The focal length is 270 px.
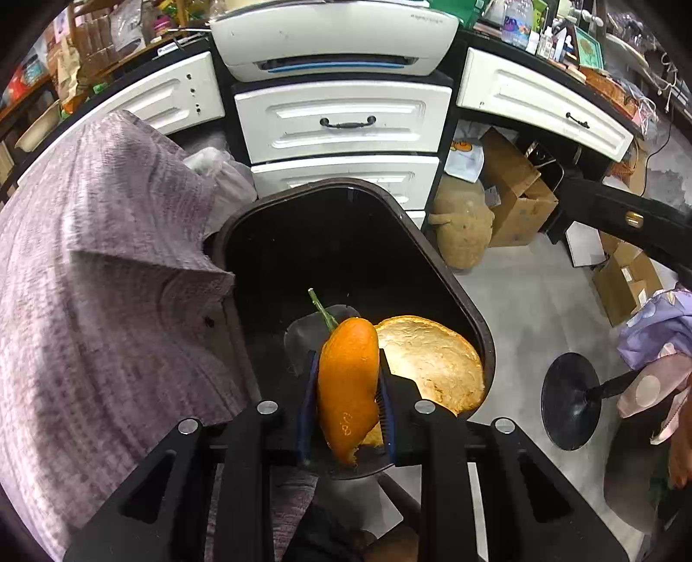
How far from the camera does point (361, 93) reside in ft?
1.338

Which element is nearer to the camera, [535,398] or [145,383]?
[145,383]

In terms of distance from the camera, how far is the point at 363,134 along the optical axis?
1.621ft

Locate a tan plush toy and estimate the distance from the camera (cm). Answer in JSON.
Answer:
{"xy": [462, 228], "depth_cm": 74.6}

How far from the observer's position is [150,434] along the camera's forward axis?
0.241ft

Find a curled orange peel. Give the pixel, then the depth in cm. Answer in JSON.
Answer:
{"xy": [346, 388], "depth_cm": 9.1}

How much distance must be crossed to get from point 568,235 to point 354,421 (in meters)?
1.405

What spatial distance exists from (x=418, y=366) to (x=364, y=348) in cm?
3.8

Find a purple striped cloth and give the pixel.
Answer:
(107,303)

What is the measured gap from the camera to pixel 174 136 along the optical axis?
42.0 cm

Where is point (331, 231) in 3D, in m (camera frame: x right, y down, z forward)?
(-0.022, -0.084, 0.370)

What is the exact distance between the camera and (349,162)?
21.27 inches

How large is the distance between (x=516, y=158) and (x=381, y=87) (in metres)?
0.621

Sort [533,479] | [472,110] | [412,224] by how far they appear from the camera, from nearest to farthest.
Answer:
[533,479], [412,224], [472,110]

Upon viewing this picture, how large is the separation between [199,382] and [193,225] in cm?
14.0

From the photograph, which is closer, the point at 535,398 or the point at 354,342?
the point at 354,342

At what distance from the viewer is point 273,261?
1.210 feet

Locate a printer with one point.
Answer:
[337, 39]

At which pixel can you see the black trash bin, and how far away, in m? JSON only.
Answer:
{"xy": [389, 248], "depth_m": 0.326}

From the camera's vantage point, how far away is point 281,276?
407mm

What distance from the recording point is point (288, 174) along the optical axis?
0.547 metres

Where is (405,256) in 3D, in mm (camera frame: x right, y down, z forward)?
(68, -39, 297)
